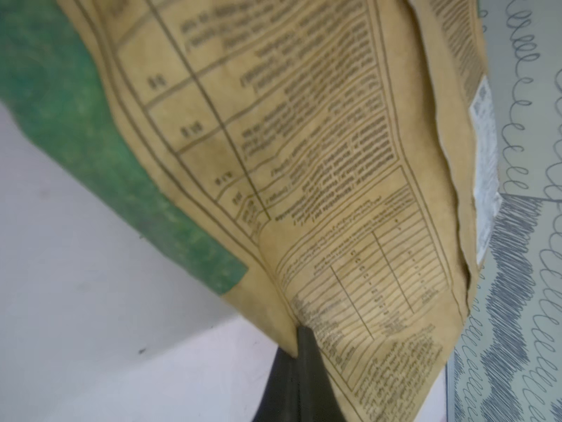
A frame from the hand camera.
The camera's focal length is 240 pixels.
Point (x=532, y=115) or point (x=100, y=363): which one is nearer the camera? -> Point (x=100, y=363)
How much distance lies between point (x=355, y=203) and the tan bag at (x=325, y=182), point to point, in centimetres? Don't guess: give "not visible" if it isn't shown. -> 1.6 cm
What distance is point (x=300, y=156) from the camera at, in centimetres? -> 7.7 cm
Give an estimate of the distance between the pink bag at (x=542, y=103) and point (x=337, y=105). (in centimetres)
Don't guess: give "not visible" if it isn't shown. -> not visible
